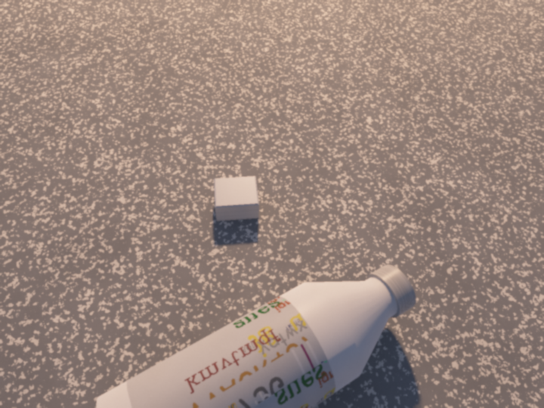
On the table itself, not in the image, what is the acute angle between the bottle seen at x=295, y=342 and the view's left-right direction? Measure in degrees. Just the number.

31

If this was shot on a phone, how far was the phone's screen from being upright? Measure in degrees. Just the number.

54

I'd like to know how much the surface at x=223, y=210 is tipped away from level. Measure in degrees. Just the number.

88

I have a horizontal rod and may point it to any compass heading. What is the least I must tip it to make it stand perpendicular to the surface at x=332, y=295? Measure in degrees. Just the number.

59

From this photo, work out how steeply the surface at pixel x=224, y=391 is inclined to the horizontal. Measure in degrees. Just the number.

12

